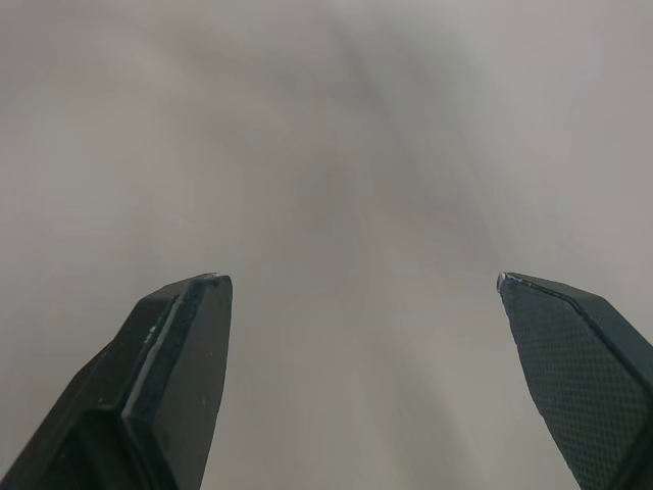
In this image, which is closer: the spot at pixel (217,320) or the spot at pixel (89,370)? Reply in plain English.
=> Between the spot at pixel (217,320) and the spot at pixel (89,370), the one closer to the camera is the spot at pixel (89,370).
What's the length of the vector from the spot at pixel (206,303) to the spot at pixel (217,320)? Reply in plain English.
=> A straight line from the spot at pixel (206,303) to the spot at pixel (217,320) would be 0.4 inches long.
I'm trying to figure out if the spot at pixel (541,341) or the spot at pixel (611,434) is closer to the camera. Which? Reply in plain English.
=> The nearer to the camera, of the spot at pixel (541,341) and the spot at pixel (611,434), is the spot at pixel (611,434).
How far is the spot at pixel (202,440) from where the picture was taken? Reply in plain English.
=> The distance from the camera to the spot at pixel (202,440) is 2.9 inches.
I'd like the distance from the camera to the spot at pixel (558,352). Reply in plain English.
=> Seen from the camera, the spot at pixel (558,352) lies at a depth of 3.0 inches.
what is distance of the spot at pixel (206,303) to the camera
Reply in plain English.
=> The camera sees the spot at pixel (206,303) at a depth of 3.0 inches.
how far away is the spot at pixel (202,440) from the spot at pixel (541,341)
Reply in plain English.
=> Between the spot at pixel (541,341) and the spot at pixel (202,440), the distance is 2.8 inches.
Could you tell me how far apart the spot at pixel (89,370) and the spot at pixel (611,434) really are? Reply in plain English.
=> The straight-line distance between the spot at pixel (89,370) and the spot at pixel (611,434) is 3.3 inches.
